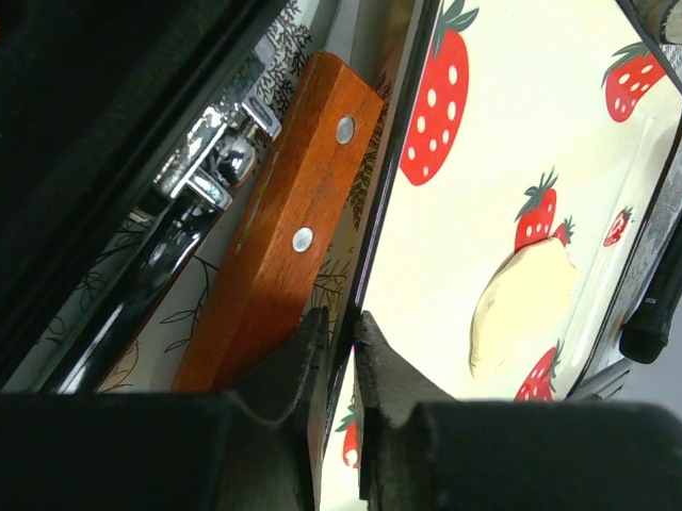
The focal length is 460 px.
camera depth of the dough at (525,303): 279 mm
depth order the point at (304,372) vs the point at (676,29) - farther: the point at (676,29)
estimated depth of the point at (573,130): 251 mm
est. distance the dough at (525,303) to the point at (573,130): 104 mm
